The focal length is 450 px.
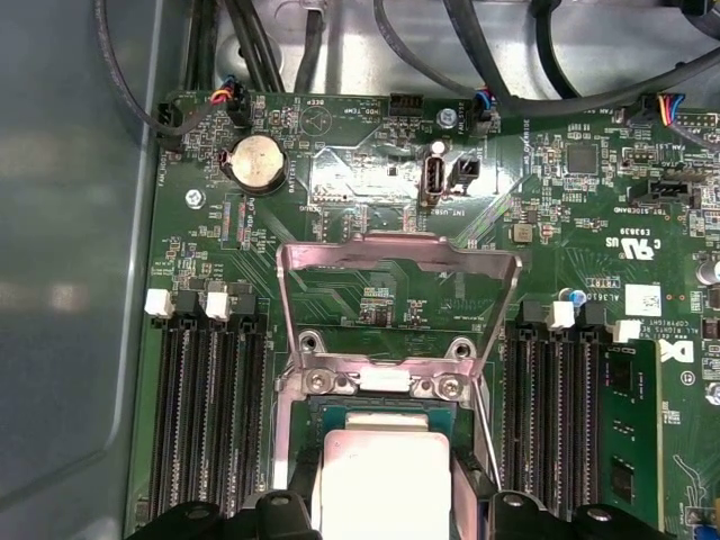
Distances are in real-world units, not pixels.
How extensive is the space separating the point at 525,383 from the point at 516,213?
0.204 ft

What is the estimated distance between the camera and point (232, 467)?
0.157m

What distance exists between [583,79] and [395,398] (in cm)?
15.3

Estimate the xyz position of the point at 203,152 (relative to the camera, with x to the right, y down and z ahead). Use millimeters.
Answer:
(-61, -47, 171)

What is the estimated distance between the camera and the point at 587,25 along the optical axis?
0.188 m

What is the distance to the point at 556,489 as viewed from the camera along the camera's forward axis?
0.504 ft

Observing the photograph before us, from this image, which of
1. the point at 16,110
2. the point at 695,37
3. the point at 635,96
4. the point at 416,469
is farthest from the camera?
the point at 695,37

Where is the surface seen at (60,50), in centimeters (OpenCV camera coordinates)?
(-8.2, -6.1, 12.0)

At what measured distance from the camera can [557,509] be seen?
0.152m

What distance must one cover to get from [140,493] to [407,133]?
0.540 feet

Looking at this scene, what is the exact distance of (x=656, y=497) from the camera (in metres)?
0.125

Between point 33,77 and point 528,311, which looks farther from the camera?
point 528,311

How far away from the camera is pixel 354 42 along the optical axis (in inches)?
7.49

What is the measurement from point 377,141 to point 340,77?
0.041 metres

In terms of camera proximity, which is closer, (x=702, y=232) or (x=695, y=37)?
(x=702, y=232)

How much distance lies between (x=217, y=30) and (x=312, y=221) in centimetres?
10.1

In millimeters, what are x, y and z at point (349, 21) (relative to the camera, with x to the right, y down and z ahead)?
(-5, -109, 191)

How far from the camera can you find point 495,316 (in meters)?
0.162

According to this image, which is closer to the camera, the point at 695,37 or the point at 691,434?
the point at 691,434

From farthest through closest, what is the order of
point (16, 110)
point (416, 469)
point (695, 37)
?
1. point (695, 37)
2. point (416, 469)
3. point (16, 110)

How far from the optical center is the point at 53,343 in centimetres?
12.3

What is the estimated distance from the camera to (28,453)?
11.5 cm

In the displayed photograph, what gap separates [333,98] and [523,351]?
0.119m
